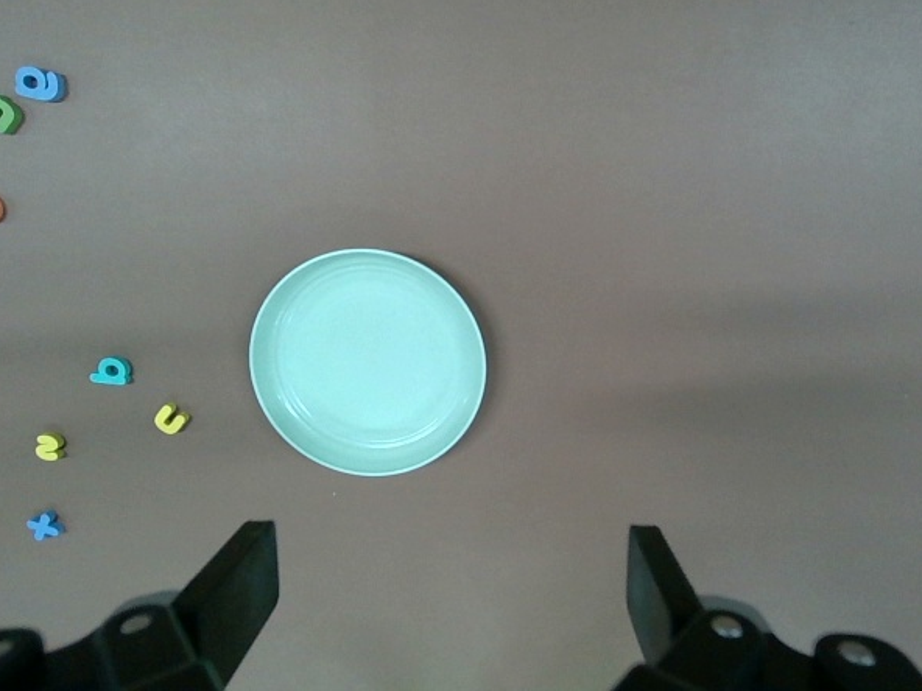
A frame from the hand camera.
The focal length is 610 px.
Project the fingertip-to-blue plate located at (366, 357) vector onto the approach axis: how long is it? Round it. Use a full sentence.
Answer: Along the gripper's pointing direction, the blue plate lies ahead of the fingertips by 36 centimetres.
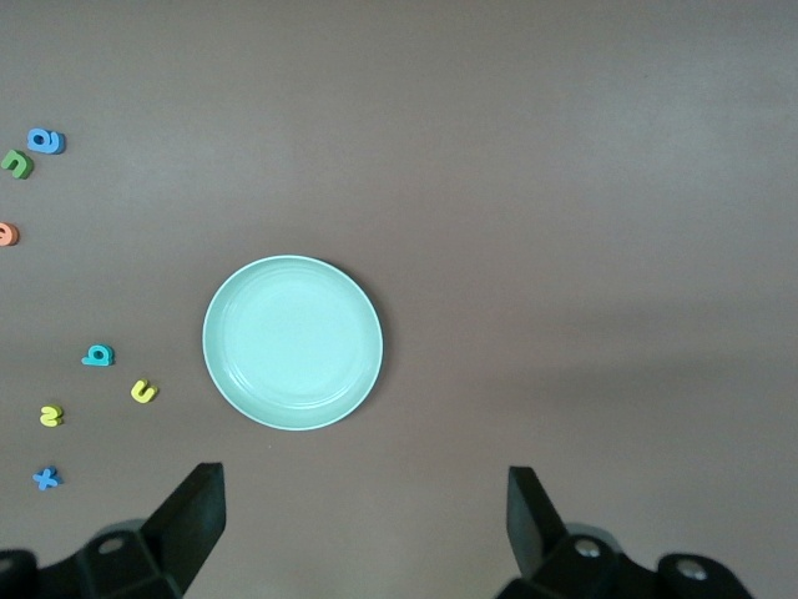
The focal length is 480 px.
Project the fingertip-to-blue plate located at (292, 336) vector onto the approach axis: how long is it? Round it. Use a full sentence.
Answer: Along the gripper's pointing direction, the blue plate lies ahead of the fingertips by 39 centimetres.
